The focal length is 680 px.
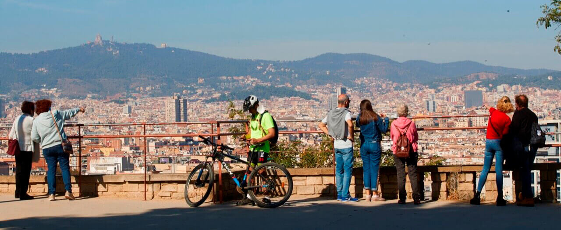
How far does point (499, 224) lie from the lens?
7711 millimetres

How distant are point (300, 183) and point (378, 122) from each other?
1.77 metres

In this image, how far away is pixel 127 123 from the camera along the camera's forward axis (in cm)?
1018

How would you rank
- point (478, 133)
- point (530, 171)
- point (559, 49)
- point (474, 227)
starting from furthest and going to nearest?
1. point (559, 49)
2. point (478, 133)
3. point (530, 171)
4. point (474, 227)

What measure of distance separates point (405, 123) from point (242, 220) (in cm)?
270

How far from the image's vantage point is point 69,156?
1018cm

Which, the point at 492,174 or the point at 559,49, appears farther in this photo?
the point at 559,49

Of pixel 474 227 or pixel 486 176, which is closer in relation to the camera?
pixel 474 227

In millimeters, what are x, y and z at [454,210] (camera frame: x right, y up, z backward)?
(2273, -1249, -8820)

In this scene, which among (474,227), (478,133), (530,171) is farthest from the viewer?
(478,133)

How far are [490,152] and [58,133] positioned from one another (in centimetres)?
614

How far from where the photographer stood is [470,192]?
9.91 meters

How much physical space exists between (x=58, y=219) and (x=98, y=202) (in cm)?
150

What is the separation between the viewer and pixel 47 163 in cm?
1000

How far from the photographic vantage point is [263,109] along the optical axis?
9367 mm

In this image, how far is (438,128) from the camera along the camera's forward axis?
9.94m

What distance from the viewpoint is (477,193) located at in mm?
9234

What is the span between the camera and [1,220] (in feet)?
27.6

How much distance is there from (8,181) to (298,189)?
4788 mm

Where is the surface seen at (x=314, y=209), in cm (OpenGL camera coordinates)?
(45, -126, -906)

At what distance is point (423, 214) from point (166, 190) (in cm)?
388

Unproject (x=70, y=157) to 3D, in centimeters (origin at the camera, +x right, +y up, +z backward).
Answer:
(-337, -69, -1087)

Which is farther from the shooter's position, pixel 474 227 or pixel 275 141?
pixel 275 141
